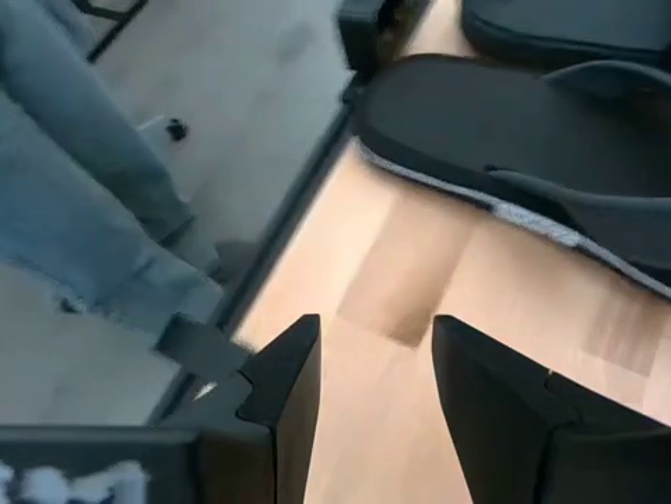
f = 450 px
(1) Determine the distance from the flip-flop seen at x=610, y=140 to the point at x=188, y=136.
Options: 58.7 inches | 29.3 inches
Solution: 58.7 inches
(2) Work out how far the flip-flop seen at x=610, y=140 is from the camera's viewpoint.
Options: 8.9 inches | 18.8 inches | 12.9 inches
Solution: 8.9 inches
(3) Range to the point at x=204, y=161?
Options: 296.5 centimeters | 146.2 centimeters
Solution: 146.2 centimeters
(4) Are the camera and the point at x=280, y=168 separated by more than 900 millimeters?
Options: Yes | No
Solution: Yes
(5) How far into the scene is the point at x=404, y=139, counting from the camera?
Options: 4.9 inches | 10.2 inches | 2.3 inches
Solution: 10.2 inches
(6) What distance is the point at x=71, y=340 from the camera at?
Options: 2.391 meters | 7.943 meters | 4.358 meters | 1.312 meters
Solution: 1.312 meters
